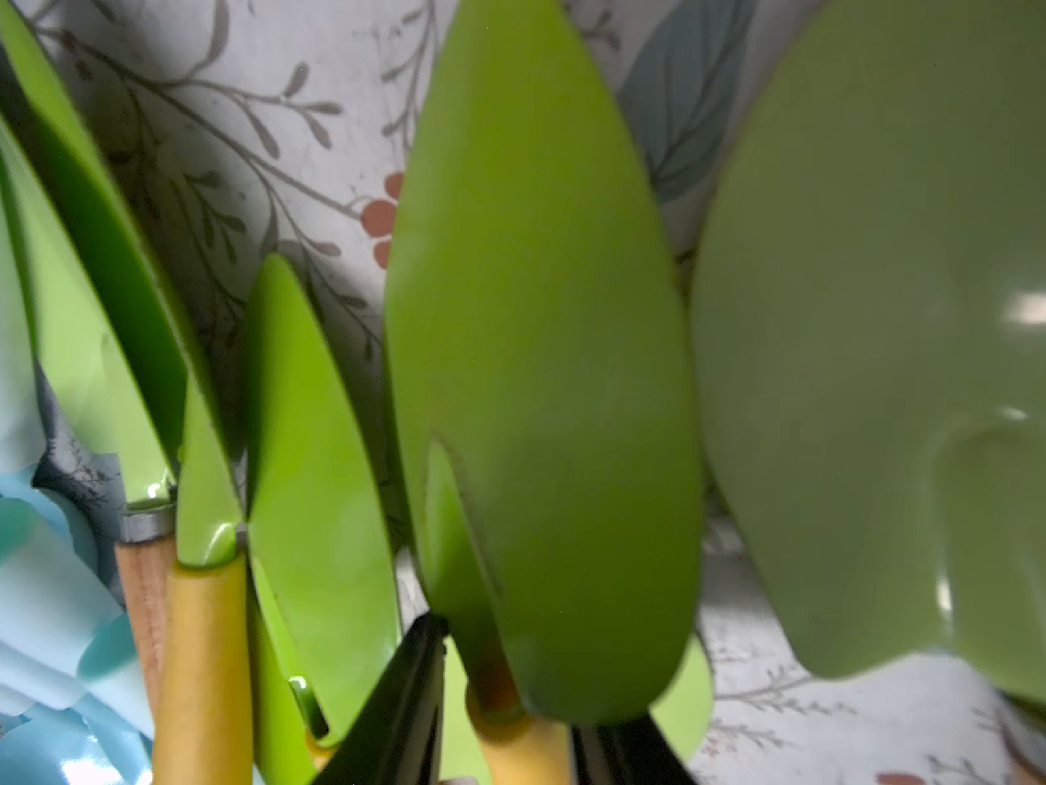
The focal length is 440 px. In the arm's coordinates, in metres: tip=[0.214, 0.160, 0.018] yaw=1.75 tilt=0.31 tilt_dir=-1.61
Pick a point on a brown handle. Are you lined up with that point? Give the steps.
Brown handle: pixel (143, 560)
Where the gripper would land: (514, 636)
Error right in the picture ≈ -0.101 m
Error up in the picture ≈ -0.003 m
Picture right, in the arm's axes = (cos(yaw), sin(yaw)) = (cos(1.75), sin(1.75)) = (-0.178, 0.984)
Picture up, in the arm's axes = (-sin(yaw), cos(yaw)) = (-0.984, -0.178)
Move = error right × picture right + error up × picture up = -0.101 × (-0.178, 0.984) + (-0.003) × (-0.984, -0.178) = (0.021, -0.099) m
New position = tip + move = (0.214, 0.160) + (0.021, -0.099) = (0.235, 0.061) m
Length of the move = √(0.021² + (-0.099)²) = 0.101 m
Lined up (within 0.02 m)? 0.101 ≥ 0.02, so no
